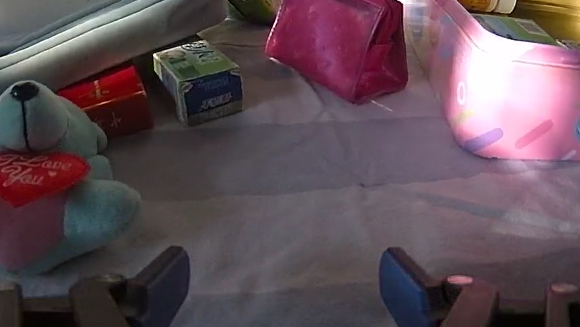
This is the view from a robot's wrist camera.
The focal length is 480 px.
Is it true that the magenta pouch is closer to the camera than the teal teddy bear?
No

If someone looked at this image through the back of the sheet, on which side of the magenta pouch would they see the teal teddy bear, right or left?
Right

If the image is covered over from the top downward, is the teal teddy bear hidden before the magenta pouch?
No

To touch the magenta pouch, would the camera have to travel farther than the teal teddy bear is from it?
Yes

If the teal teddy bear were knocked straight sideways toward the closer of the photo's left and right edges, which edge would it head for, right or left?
Left

